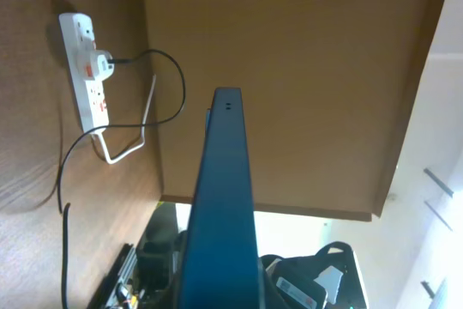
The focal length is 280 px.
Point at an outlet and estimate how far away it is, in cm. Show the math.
Position in the image: (89, 67)
Opposite edges: (71, 73), (111, 64)
Span in the image = √((111 − 71)² + (73 − 64)²) = 41 px
Actual span ≈ 6.9 cm
Distance = focal length × actual span / span in the image = 280 × 6.9 / 41 = 47.1 cm
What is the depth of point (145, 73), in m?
0.82
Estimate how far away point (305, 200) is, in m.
1.01
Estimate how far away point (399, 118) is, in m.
0.86
